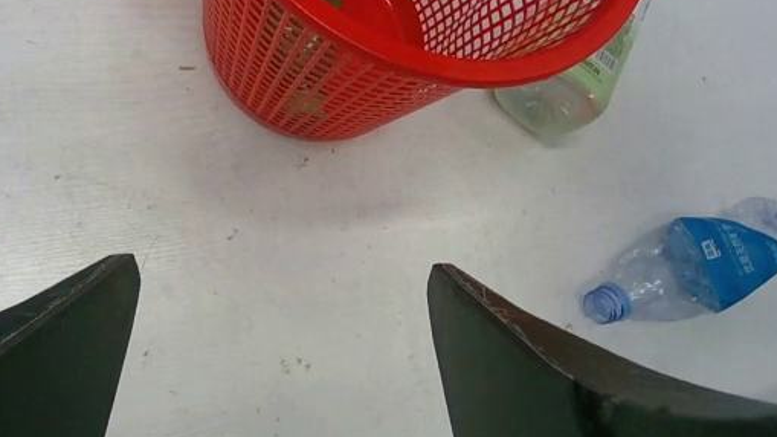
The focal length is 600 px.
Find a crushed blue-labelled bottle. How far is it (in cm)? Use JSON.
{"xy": [695, 266], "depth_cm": 51.1}
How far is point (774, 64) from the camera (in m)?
0.65
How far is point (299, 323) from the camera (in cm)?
44.0
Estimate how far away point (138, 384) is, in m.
0.40
